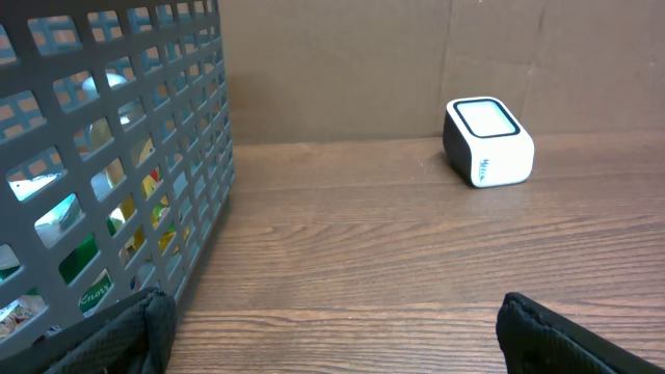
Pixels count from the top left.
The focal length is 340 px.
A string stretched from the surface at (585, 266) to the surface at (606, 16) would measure 16.9 inches.
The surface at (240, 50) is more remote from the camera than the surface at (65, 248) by 16.2 inches.
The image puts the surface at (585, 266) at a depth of 12.8 inches.
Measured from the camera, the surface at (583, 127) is 23.8 inches away.
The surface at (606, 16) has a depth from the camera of 20.3 inches.
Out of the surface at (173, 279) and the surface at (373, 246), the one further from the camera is the surface at (373, 246).
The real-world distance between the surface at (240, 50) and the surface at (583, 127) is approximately 24.4 inches.
